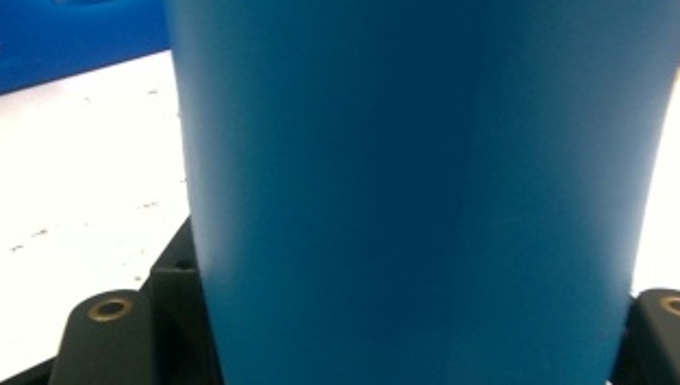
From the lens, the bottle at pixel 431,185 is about 4.6 centimetres away.
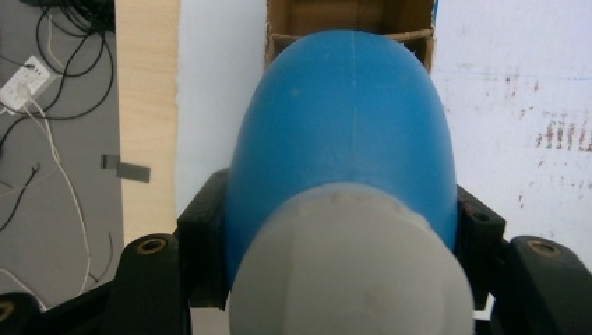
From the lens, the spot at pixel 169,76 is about 37.4 centimetres away.
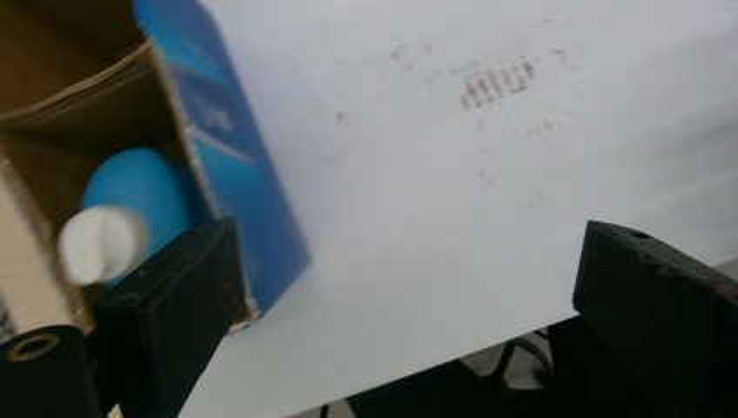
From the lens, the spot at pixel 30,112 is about 19.2 centimetres away.
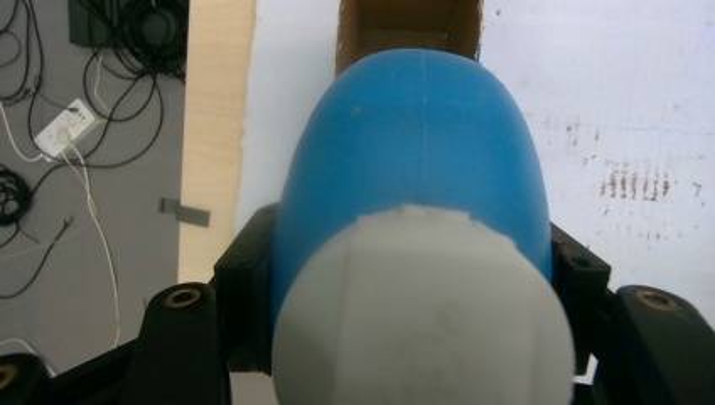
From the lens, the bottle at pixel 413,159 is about 7.1 centimetres away.
